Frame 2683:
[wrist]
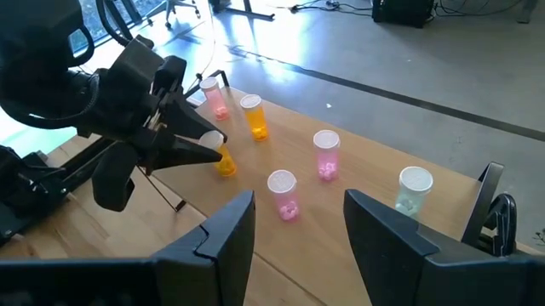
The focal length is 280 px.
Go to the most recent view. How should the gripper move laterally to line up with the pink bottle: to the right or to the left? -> right
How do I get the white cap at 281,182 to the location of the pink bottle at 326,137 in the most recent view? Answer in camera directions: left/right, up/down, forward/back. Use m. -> right: 0.047 meters; up: 0.044 meters; forward: 0.028 meters
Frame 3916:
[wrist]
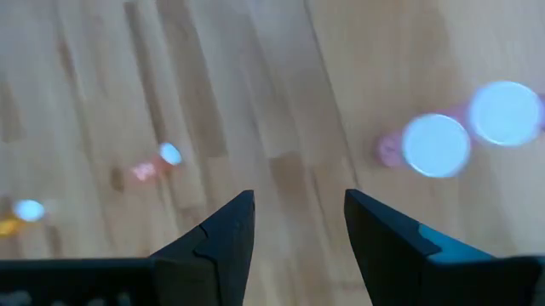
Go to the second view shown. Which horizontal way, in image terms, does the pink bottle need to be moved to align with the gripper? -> left
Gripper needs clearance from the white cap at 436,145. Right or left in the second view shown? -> left
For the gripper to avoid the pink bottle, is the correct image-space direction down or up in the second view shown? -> down
